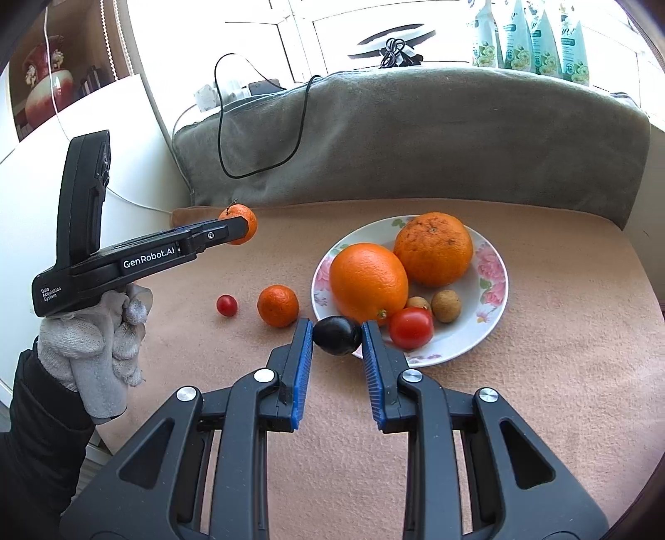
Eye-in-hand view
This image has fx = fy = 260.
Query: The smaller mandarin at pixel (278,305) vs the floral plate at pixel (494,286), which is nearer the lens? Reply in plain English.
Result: Going with the floral plate.
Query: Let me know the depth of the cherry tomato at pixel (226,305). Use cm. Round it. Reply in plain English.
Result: Approximately 27 cm.
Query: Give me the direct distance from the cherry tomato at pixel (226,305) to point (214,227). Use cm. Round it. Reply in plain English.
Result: I get 13 cm.
